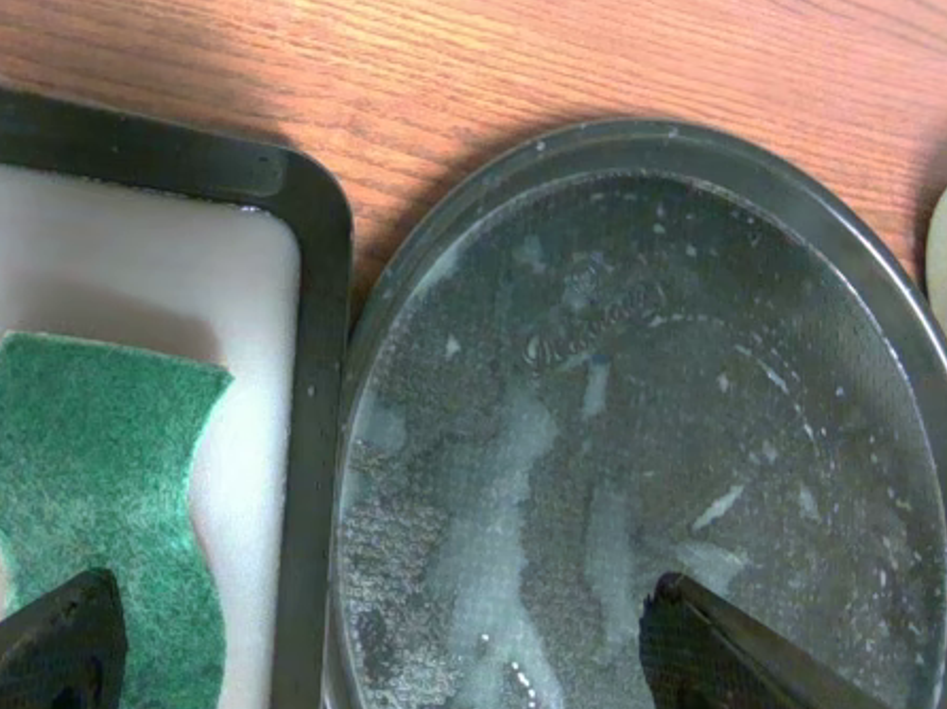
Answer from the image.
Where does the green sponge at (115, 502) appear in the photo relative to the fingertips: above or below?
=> above
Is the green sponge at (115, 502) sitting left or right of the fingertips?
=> left
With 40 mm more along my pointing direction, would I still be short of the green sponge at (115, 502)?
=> yes
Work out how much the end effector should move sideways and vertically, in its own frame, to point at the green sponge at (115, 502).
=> 73 mm to the left / 44 mm down
